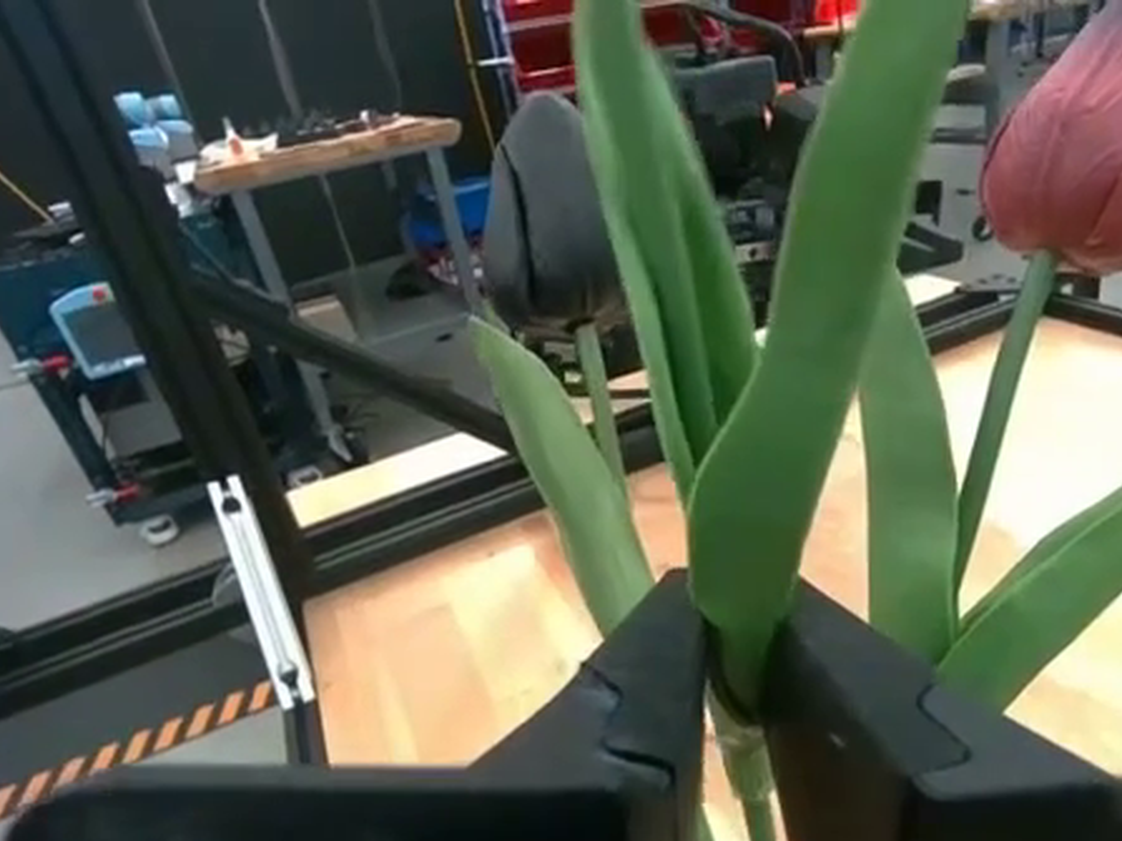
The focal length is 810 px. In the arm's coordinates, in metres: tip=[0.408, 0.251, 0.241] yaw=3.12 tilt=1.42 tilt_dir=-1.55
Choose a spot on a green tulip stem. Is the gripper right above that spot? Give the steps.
Green tulip stem: at (729, 658)
Where the gripper would land: below the image
Offset right in the image ~ -0.002 m
Offset up in the image ~ -0.015 m (measured parallel to the ground, though from here the point appears above the landing spot)
Image right, in the arm's axes = (cos(yaw), sin(yaw)) = (cos(3.12), sin(3.12)) = (-1.000, 0.022)
Image up, in the arm's axes = (-sin(yaw), cos(yaw)) = (-0.022, -1.000)
Move = offset right * image right + offset up * image up = -0.002 * (-1.000, 0.022) + (-0.015) * (-0.022, -1.000) = (0.002, 0.015) m
Target = tip + move = (0.408, 0.251) + (0.002, 0.015) = (0.410, 0.266) m
Length of the move = sqrt(0.002**2 + 0.015**2) = 0.015 m
Lined up (within 0.02 m)? 0.015 < 0.02, so yes
